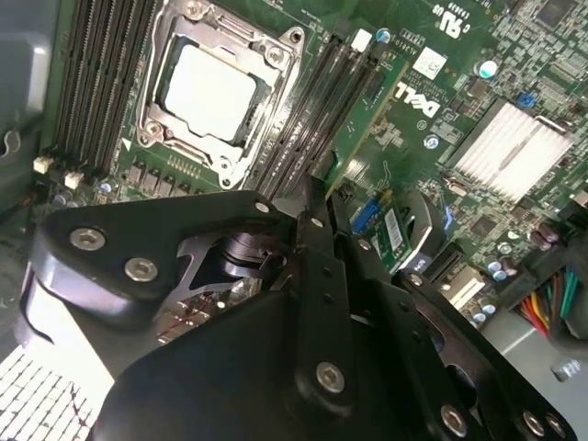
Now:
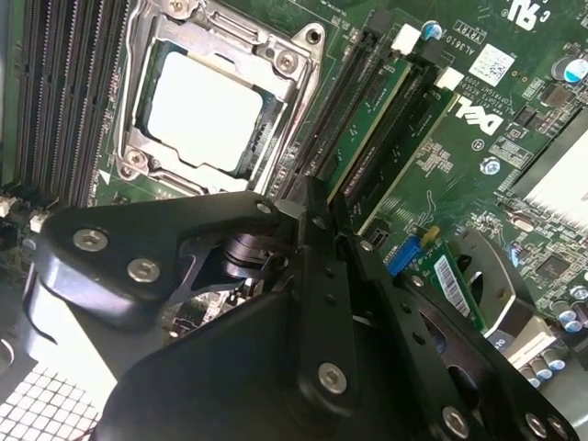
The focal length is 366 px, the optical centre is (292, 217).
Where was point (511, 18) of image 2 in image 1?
[442, 29]
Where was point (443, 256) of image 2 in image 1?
[391, 209]
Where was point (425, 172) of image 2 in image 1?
[382, 146]
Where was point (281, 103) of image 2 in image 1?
[270, 87]
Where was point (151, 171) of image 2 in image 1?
[165, 139]
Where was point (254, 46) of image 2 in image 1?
[250, 42]
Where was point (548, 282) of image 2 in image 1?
[481, 239]
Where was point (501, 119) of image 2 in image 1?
[438, 105]
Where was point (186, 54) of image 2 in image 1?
[198, 47]
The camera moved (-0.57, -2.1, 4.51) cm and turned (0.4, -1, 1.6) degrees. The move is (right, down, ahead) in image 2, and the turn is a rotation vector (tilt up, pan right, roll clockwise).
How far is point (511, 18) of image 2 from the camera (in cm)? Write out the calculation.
Same point in image 1: (442, 29)
Lens distortion: small
Without the rotation = (442, 29) rotated by (-0.4, 1, -1.6) degrees = (444, 27)
Parallax in x = 444 − 511 = -67 px
Pixels from centre = 444 − 292 = 152 px
Depth = (focal length × move right − pixels from centre × move ahead) ÷ parallax = (366 × (-0.57) − 152 × 4.51) ÷ (-67) = (-208.62 − 685.52) ÷ (-67) = -894.14 ÷ (-67) = 13.3 cm
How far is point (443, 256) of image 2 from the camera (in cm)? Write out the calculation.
Same point in image 1: (391, 209)
Lens distortion: small
Without the rotation = (391, 209) rotated by (-0.4, 1, -1.6) degrees = (398, 209)
Parallax in y = 209 − 256 = -47 px
Pixels from centre = 209 − 217 = -8 px
Depth = (focal length × move down − pixels from centre × move ahead) ÷ parallax = (366 × (-2.1) − (-8) × 4.51) ÷ (-47) = (-768.6 − (-36.08)) ÷ (-47) = -732.52 ÷ (-47) = 15.6 cm
